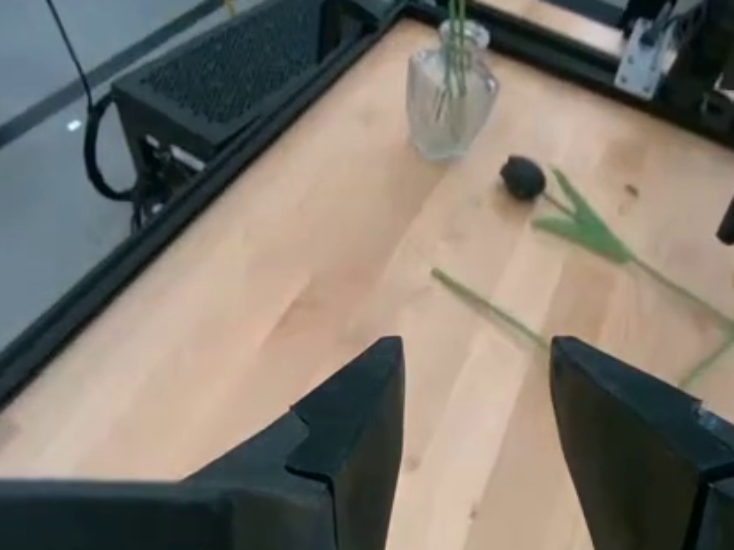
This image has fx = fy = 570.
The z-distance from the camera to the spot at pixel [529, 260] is 20.2 in.
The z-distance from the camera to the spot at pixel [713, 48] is 23.3 in.
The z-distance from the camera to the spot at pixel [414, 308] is 18.5 in.
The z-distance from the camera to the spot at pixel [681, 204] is 23.1 in.
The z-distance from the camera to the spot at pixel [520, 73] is 27.6 in.
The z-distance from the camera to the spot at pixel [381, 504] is 3.2 in.
